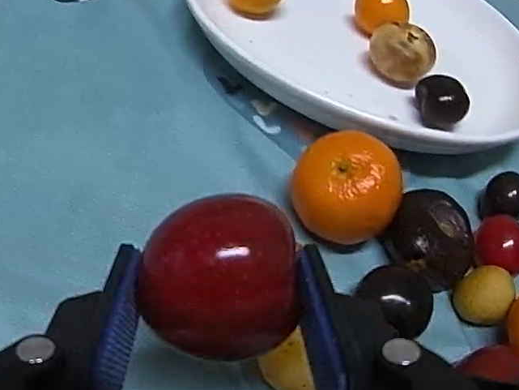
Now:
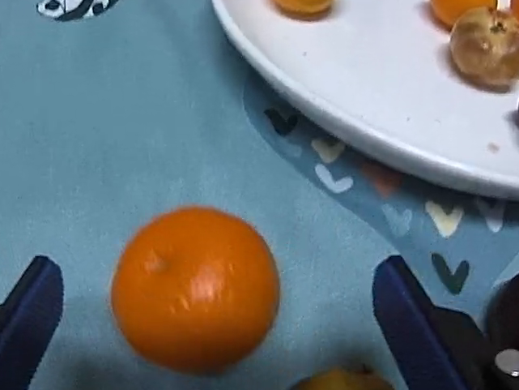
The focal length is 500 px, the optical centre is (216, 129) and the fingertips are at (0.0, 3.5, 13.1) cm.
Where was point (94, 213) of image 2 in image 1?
[88, 132]
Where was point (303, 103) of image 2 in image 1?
[250, 71]
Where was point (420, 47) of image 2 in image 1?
[344, 45]
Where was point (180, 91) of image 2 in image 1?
[156, 58]
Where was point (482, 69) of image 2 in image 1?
[393, 66]
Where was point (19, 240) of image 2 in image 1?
[31, 147]
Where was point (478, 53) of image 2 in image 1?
[391, 54]
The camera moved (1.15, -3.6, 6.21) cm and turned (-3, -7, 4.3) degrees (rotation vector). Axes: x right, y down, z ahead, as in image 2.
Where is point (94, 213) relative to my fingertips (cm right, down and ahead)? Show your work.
Same point in image 1: (88, 132)
Lens distortion: small
With the camera's turn undone = (88, 132) rotated by (3, 7, -4.3) degrees = (151, 113)
Shift in y = 113 - 213 = -100 px
Pixels from centre = 113 - 129 = -16 px
Depth = (focal length · move down - pixels from centre · move ahead) / shift = (500 · (-3.6) - (-16) · 6.21) / (-100) = (-1800 - (-99.36)) / (-100) = -1700.64 / (-100) = 17.0 cm
Right of the camera ≈ -4.3 cm
Down from the camera ≈ 2.9 cm
From the fingertips = (right, down, depth) - fingertips = (-4.3, 2.9, 17.0) - (0.0, 3.5, 13.1) = (-4.3, -0.6, 3.9) cm
Between the fingers? no
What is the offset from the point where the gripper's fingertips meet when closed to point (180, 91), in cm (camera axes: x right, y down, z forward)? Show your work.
Same point in image 1: (156, 58)
Lens distortion: small
With the camera's turn undone = (156, 58) rotated by (3, 7, -4.3) degrees = (211, 34)
Shift in y = 34 - 91 = -57 px
Pixels from centre = 34 - 129 = -95 px
Depth = (focal length · move down - pixels from centre · move ahead) / shift = (500 · (-3.6) - (-95) · 6.21) / (-57) = (-1800 - (-589.95)) / (-57) = -1210.05 / (-57) = 21.2 cm
Right of the camera = (x - centre x) · depth / focal length = (180 - 216) · 21.2 / 500 = -1.5 cm
Down from the camera = (y - centre y) · depth / focal length = (91 - 129) · 21.2 / 500 = -1.6 cm
From the fingertips = (right, down, depth) - fingertips = (-1.5, -1.6, 21.2) - (0.0, 3.5, 13.1) = (-1.5, -5.1, 8.1) cm
Between the fingers? no
